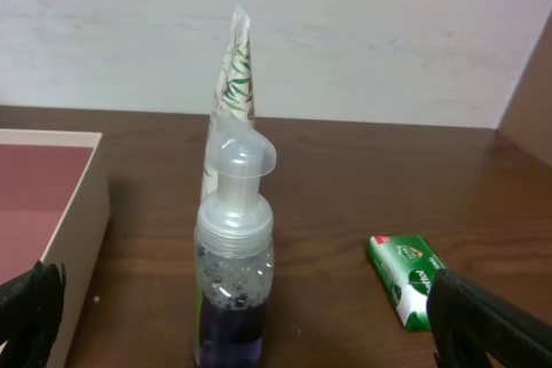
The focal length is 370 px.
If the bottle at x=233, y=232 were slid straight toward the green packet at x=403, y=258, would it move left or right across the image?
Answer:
right
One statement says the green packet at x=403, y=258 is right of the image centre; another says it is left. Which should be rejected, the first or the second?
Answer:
the second
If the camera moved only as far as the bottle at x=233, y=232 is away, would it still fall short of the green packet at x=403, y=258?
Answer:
yes
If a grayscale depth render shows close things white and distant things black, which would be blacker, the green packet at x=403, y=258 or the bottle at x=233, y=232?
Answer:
the green packet
